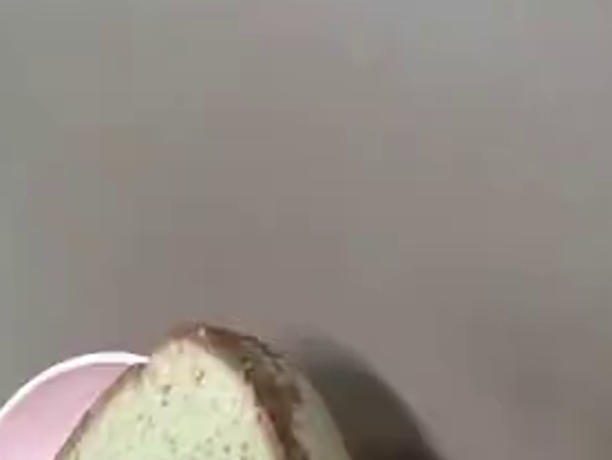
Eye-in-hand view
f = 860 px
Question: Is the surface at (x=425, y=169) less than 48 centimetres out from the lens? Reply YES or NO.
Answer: YES.

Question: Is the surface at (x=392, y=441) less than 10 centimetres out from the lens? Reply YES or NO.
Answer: NO.

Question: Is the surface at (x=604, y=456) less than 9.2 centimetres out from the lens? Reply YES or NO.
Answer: NO.

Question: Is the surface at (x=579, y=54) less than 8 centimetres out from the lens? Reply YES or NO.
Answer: NO.

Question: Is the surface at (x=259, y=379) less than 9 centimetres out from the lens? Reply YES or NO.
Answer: NO.

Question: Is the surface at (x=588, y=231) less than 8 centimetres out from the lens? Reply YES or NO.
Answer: NO.

